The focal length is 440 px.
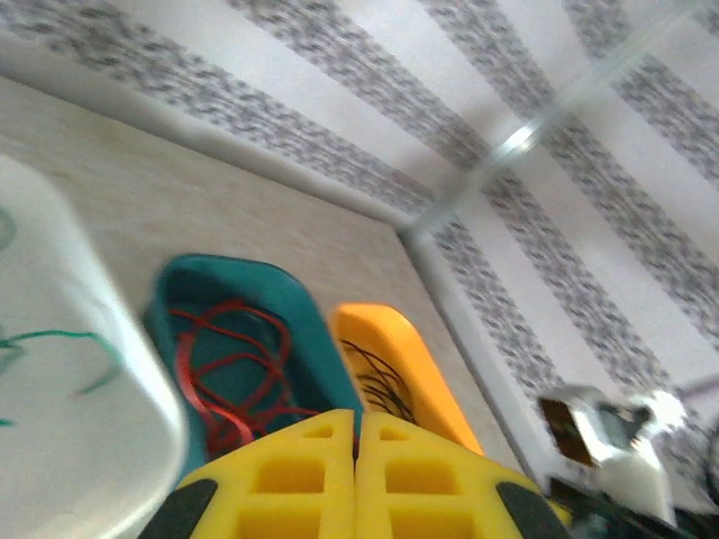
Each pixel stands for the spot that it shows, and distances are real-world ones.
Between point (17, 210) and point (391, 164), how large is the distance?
0.556 metres

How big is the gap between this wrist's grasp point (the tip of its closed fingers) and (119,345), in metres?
0.237

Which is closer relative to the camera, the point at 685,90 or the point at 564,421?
the point at 564,421

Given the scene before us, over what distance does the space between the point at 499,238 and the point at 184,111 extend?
57.6 cm

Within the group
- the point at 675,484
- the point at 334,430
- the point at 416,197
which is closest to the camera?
the point at 334,430

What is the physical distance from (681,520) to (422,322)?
486 millimetres

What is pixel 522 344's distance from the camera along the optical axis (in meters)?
0.769

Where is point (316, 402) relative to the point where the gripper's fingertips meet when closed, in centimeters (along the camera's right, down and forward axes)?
(-3.3, 8.4, 31.0)

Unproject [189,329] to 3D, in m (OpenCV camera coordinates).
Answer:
(-0.140, 0.049, 0.380)

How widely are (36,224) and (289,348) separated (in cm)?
22.9

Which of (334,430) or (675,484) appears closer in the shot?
(334,430)

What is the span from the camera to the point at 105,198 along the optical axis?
0.407m

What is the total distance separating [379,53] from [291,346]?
0.391 metres

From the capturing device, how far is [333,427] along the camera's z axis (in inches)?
3.23

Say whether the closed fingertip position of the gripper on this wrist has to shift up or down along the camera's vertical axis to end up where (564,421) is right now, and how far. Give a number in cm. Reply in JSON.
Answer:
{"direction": "down", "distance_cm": 5.5}

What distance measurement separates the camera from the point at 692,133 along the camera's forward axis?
65.2 cm

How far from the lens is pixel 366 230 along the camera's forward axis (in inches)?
31.19

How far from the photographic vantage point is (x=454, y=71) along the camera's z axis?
0.638 m

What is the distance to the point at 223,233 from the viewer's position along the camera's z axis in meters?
0.500

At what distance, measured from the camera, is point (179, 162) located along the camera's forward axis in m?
0.520

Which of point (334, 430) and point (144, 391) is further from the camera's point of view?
point (144, 391)

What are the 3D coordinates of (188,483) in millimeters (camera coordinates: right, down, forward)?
(-23, 30, 63)

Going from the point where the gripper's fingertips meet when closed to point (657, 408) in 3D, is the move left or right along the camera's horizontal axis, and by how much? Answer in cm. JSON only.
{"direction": "right", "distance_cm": 16.8}

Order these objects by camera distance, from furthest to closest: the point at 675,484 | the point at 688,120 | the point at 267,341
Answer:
the point at 688,120, the point at 675,484, the point at 267,341

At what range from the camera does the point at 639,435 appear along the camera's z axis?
0.242m

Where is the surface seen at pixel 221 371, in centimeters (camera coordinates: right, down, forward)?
(-11.2, 8.4, 38.0)

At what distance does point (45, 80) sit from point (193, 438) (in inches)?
15.97
